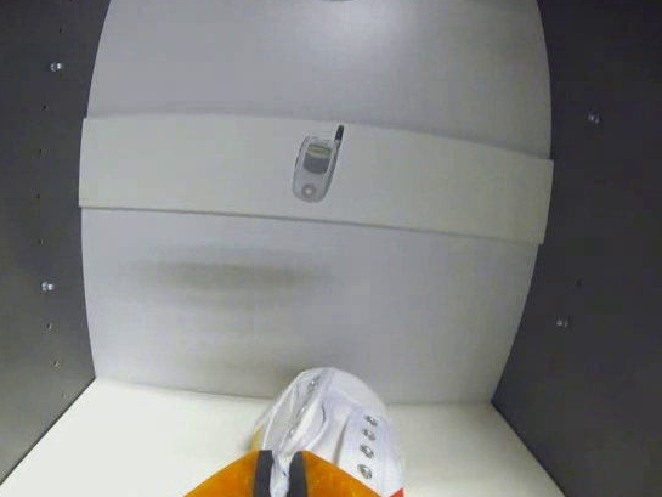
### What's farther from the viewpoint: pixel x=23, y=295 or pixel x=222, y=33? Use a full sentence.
Depth comparison of pixel x=23, y=295 and pixel x=222, y=33: the farther is pixel x=222, y=33.

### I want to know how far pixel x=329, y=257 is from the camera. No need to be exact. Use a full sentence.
Pixel x=329, y=257 has a depth from the camera of 27 centimeters.

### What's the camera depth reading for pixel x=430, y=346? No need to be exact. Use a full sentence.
Pixel x=430, y=346 is at a depth of 29 centimeters.

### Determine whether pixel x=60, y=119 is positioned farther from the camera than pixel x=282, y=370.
no

